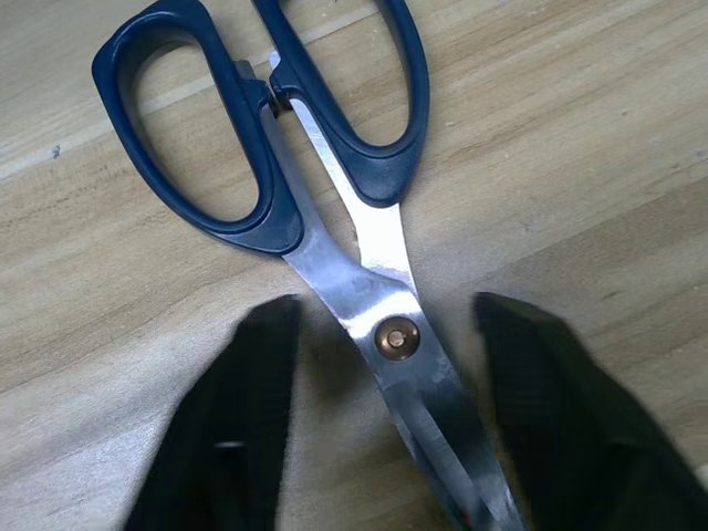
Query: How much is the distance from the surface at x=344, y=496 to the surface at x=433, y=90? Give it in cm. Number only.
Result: 10.9
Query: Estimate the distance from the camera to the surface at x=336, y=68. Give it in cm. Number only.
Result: 12.3
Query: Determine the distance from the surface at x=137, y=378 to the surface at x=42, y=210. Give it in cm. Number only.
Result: 5.7
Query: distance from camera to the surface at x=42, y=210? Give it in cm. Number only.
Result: 12.2
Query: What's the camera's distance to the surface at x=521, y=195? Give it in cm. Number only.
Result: 11.5
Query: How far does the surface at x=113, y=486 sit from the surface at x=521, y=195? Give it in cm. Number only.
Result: 12.9
